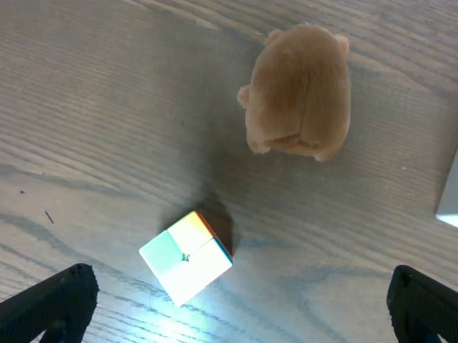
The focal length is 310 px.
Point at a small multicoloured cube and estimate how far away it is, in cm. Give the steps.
Pixel: (185, 255)
Edge pixels: (158, 278), (216, 237)
Size in the image = √((216 - 158)² + (278 - 237)²) = 71 px
Real size ≈ 5.0 cm
Distance = focal length × real size / size in the image = 310 × 5.0 / 71 = 21.8 cm
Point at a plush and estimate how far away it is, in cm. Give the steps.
Pixel: (294, 99)
Edge pixels: (293, 27), (293, 152)
Size in the image = 152 - 27 = 125 px
Real size ≈ 9.7 cm
Distance = focal length × real size / size in the image = 310 × 9.7 / 125 = 24.1 cm
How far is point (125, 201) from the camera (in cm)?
28.0
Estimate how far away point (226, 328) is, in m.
0.264
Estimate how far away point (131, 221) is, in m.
0.277
